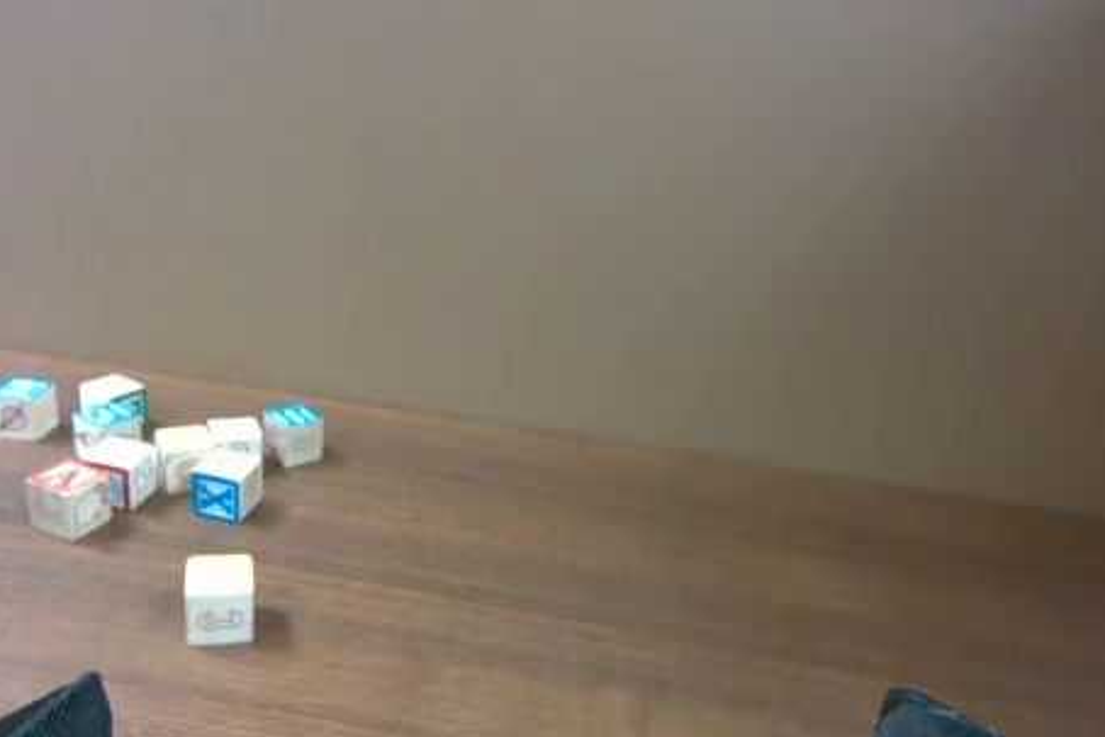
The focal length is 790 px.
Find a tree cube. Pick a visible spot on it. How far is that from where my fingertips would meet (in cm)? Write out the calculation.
Where the fingertips would meet: at (490, 725), depth: about 9.5 cm
Tree cube: at (69, 487), depth: about 42.0 cm
Ahead = object depth - fingertip depth = 42.0 - 9.5 = 32.5 cm
Right of the fingertips: about -22.5 cm
Down from the fingertips: about -0.7 cm
Distance = sqrt(ahead^2 + right^2 + down^2) = sqrt(32.5^2 + (-22.5)^2 + (-0.7)^2) = 39.5 cm
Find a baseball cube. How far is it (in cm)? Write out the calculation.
Position in the image: (25, 412)
Edges: (23, 378), (23, 439)
Size in the image = 439 - 378 = 61 px
Actual size: about 4.0 cm
Depth = focal length * actual size / size in the image = 790 * 4.0 / 61 = 51.8 cm
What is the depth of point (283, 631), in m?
0.38
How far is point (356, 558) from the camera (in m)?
0.45
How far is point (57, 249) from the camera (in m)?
0.61
